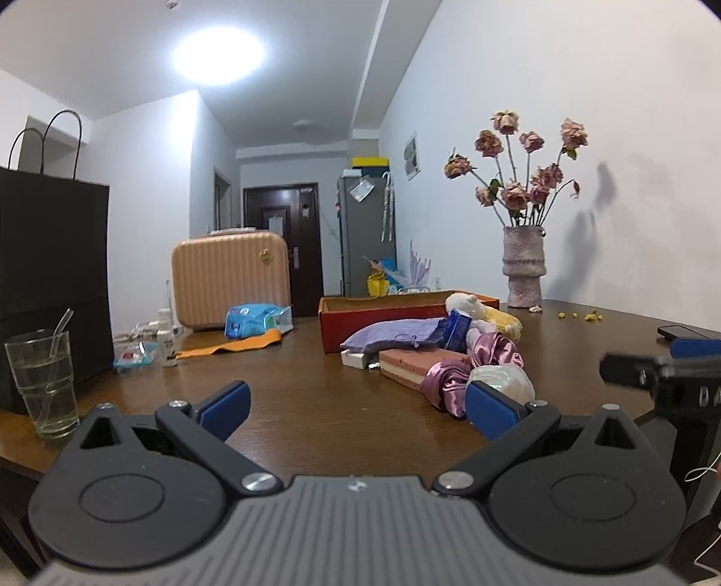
depth at the pink sponge block at pixel 416,363	0.388 m
closest between the white-and-yellow plush toy at pixel 485,310 and the blue wipes pack at pixel 254,319	the white-and-yellow plush toy
lens-to-spot at 313,435 distance	0.289 m
the spot at 294,139 behind the peach case at pixel 230,280 (depth)	3.649 m
camera-to-orange strip at pixel 230,348 distance	0.603 m
